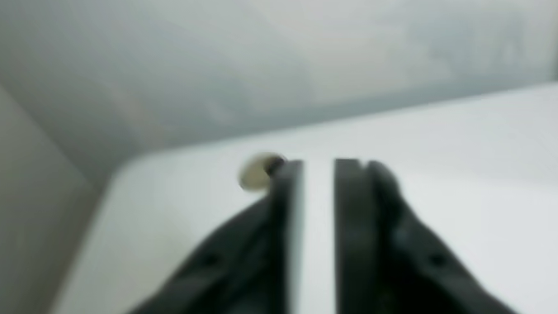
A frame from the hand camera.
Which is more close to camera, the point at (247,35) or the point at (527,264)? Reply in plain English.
It's the point at (527,264).

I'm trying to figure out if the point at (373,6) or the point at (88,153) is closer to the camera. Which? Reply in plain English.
I'd say the point at (373,6).

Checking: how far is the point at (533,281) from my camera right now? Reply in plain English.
Depth: 0.343 m.

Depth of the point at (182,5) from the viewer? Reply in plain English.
Maybe 0.567 m.

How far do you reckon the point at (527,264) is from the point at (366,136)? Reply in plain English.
Straight line: 0.249 m.

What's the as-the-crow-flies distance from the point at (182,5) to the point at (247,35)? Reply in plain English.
Close to 0.080 m.

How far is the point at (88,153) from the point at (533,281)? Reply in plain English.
Best guess: 0.657 m.

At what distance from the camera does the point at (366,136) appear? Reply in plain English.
Approximately 0.550 m.

